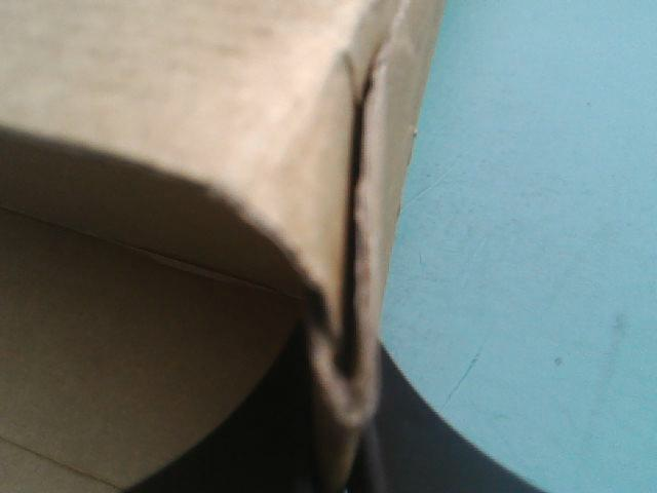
pixel (70, 415) depth	21.8 centimeters
estimated depth of pixel (579, 370)	23.3 centimeters
how much farther pixel (416, 185) is than pixel (266, 295)	4.7 centimeters
